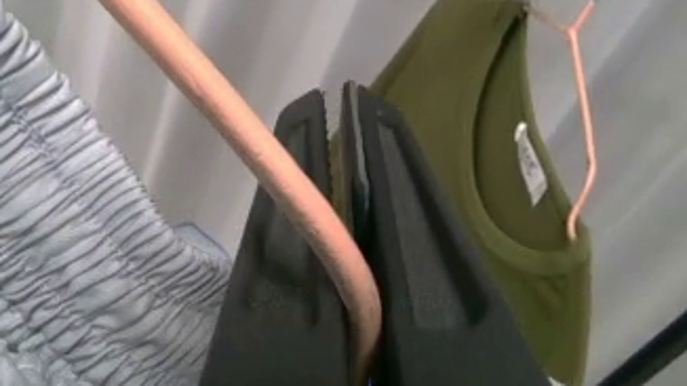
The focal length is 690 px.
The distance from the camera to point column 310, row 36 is 116.8 cm.
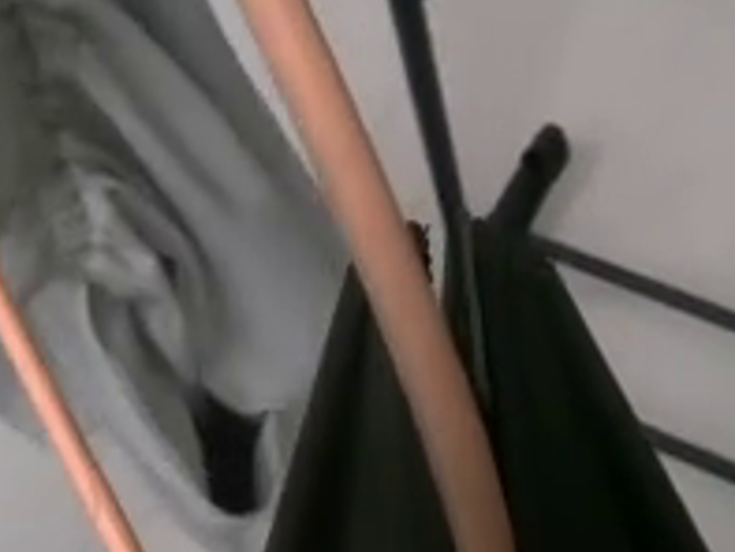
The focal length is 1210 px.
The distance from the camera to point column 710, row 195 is 124.0 cm.
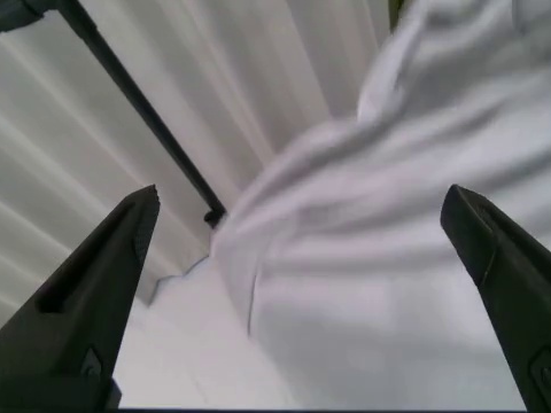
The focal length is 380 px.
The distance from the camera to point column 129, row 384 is 134.6 cm.
